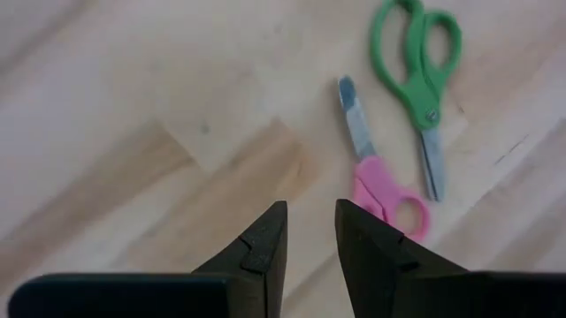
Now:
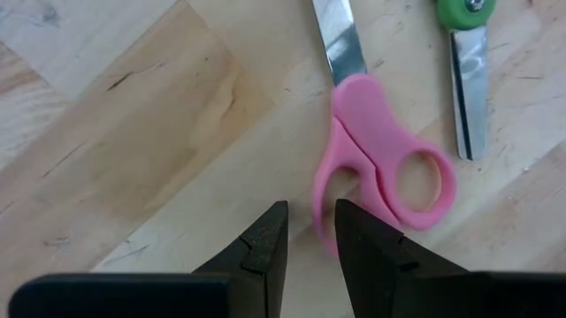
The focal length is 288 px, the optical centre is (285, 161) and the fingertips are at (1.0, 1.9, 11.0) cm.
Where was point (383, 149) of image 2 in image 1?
[386, 197]
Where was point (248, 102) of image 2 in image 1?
[308, 171]
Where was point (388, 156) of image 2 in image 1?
[389, 200]
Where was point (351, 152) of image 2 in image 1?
[368, 199]
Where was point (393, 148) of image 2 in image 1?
[391, 196]
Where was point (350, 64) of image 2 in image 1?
[367, 151]
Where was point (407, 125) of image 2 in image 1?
[399, 183]
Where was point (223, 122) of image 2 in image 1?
[293, 183]
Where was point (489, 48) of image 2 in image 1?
[441, 138]
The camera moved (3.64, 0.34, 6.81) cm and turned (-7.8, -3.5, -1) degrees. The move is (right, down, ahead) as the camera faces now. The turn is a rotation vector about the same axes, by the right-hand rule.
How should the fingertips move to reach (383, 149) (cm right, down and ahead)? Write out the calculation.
Match in image 1: (386, 197)
Lens distortion: small
Corrected for the turn = (386, 197) rotated by (7.8, 3.5, 1) degrees = (405, 160)
Parallax in x = 405 - 383 = 22 px
Pixels from centre = 405 - 285 = 120 px
Depth = (focal length * move right - pixels from centre * move ahead) / parallax = (288 * 3.64 - 120 * 6.81) / 22 = (1048.32 - 817.2) / 22 = 231.12 / 22 = 10.5 cm
Right of the camera = (x - centre x) * depth / focal length = (383 - 285) * 10.5 / 288 = 3.6 cm
Down from the camera = (y - centre y) * depth / focal length = (149 - 161) * 10.5 / 288 = -0.4 cm
Offset = (right, down, depth) - fingertips = (3.6, -0.4, 10.5) - (1.0, 1.9, 11.0) = (2.6, -2.3, -0.5) cm
Is that point where the fingertips would close? no
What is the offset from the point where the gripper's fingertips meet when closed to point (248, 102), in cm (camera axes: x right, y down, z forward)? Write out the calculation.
Match in image 1: (308, 171)
Lens distortion: small
Corrected for the turn = (308, 171) rotated by (7.8, 3.5, 1) degrees = (326, 132)
Parallax in x = 326 - 248 = 78 px
Pixels from centre = 326 - 285 = 41 px
Depth = (focal length * move right - pixels from centre * move ahead) / parallax = (288 * 3.64 - 41 * 6.81) / 78 = (1048.32 - 279.21) / 78 = 769.11 / 78 = 9.9 cm
Right of the camera = (x - centre x) * depth / focal length = (248 - 285) * 9.9 / 288 = -1.3 cm
Down from the camera = (y - centre y) * depth / focal length = (102 - 161) * 9.9 / 288 = -2.0 cm
Offset = (right, down, depth) - fingertips = (-1.3, -2.0, 9.9) - (1.0, 1.9, 11.0) = (-2.3, -3.9, -1.1) cm
Is that point where the fingertips would close? no
